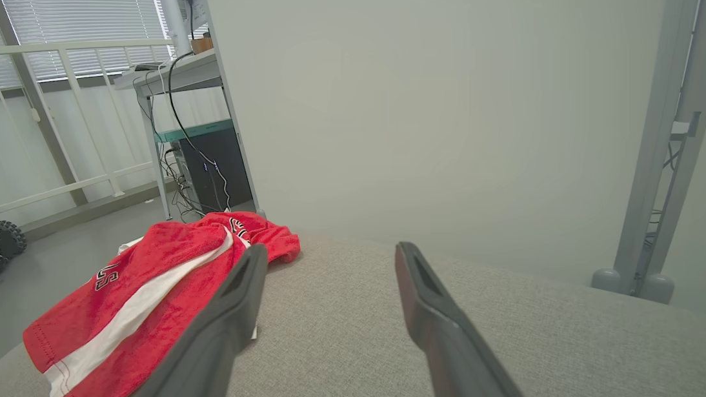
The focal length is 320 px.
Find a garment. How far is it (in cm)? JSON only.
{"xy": [99, 341], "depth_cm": 27.5}
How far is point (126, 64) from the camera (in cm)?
207.6
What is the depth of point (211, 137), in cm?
161.1
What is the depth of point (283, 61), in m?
0.797
